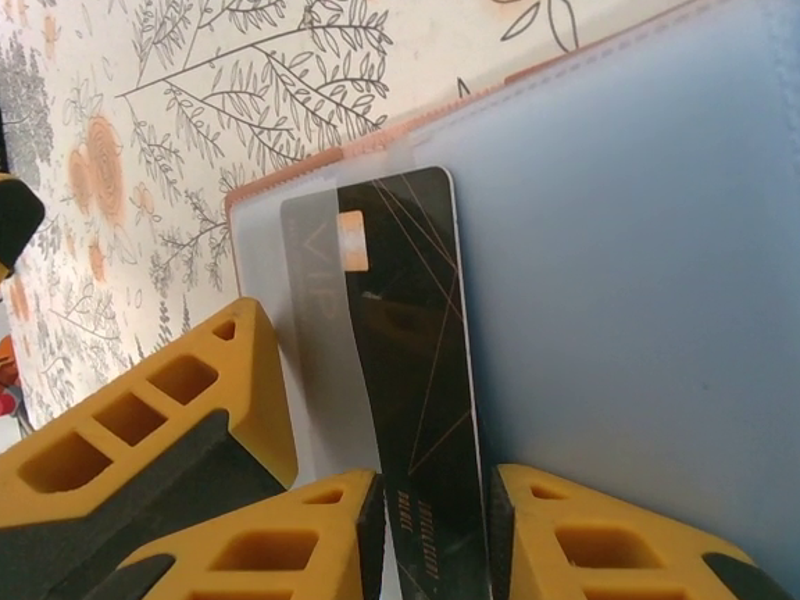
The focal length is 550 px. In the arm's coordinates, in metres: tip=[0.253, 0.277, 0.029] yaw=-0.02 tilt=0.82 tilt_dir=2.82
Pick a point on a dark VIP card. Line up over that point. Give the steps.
Dark VIP card: pixel (390, 236)
Going straight down, the gripper lands at: (458, 481)
Gap right in the image ≈ -0.018 m
Gap up in the image ≈ 0.042 m
Image right, in the arm's axes = (cos(yaw), sin(yaw)) = (cos(-0.02), sin(-0.02)) = (1.000, -0.020)
Image up, in the arm's axes = (-sin(yaw), cos(yaw)) = (0.020, 1.000)
Move = gap right · image right + gap up · image up = -0.018 · (1.000, -0.020) + 0.042 · (0.020, 1.000) = (-0.017, 0.042) m
New position = tip + move = (0.253, 0.277) + (-0.017, 0.042) = (0.236, 0.319) m
Length of the move = √((-0.017)² + 0.042²) = 0.045 m
Lined up before moving (within 0.02 m)? 0.045 ≥ 0.02, so no
